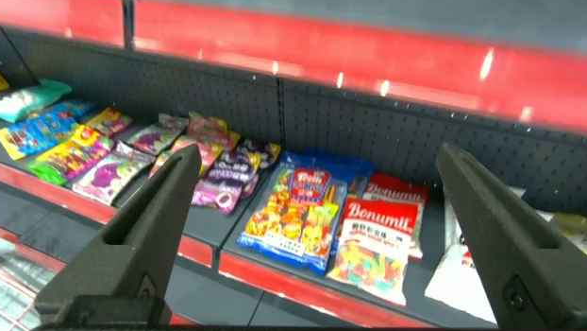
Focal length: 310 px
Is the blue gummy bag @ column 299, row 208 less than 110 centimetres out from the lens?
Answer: Yes.
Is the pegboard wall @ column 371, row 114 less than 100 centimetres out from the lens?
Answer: Yes.
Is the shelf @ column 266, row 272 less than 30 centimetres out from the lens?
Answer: No.
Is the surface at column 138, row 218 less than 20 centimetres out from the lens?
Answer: Yes.
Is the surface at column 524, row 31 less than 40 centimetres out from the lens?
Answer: Yes.
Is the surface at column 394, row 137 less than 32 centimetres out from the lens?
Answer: No.
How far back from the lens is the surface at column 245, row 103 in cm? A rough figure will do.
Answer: Around 71 centimetres.
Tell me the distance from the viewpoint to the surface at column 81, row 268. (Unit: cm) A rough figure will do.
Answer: Around 7 centimetres.
